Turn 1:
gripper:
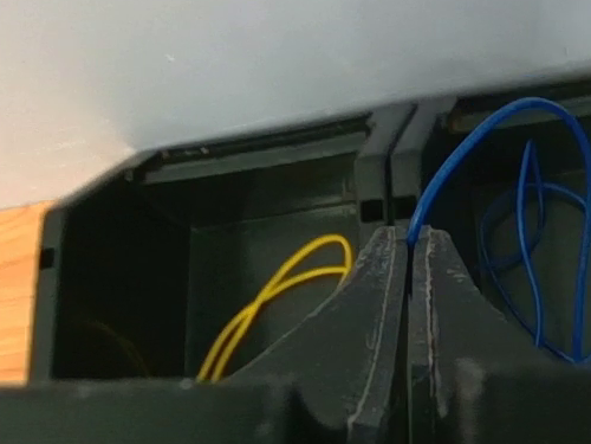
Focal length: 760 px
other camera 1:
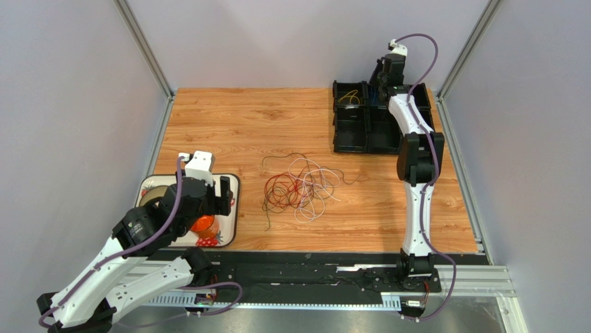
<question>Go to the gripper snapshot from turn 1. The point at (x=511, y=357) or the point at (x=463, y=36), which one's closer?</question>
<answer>The point at (x=511, y=357)</answer>
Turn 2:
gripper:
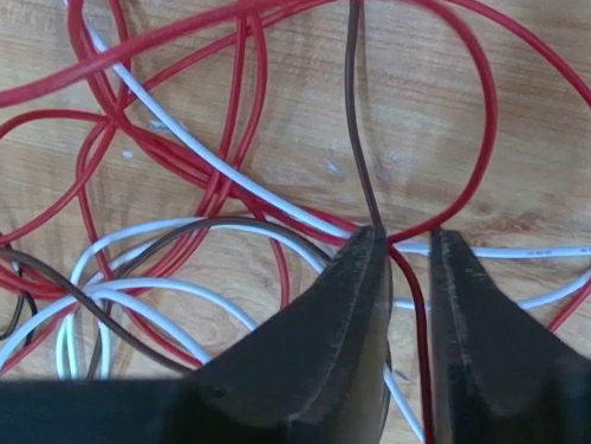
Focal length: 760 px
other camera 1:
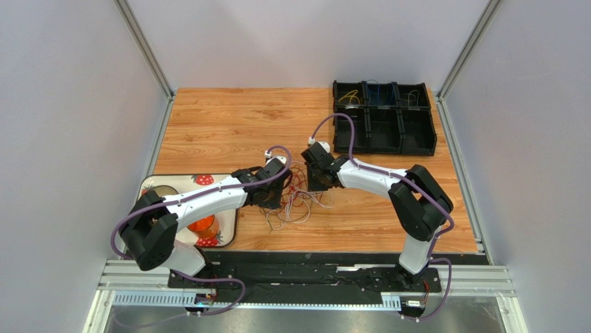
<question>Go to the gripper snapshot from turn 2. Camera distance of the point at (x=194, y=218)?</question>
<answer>0.177 m</answer>
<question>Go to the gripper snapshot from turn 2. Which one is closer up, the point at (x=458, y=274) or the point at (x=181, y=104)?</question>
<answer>The point at (x=458, y=274)</answer>
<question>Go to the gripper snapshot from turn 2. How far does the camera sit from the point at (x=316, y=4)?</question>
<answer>0.146 m</answer>
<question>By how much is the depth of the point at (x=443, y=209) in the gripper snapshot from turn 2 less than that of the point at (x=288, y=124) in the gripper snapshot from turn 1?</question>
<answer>0.138 m</answer>
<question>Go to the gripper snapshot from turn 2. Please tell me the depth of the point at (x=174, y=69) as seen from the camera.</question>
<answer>0.164 m</answer>
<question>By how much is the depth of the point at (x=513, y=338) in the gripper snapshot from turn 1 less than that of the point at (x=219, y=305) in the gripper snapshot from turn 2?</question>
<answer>0.102 m</answer>
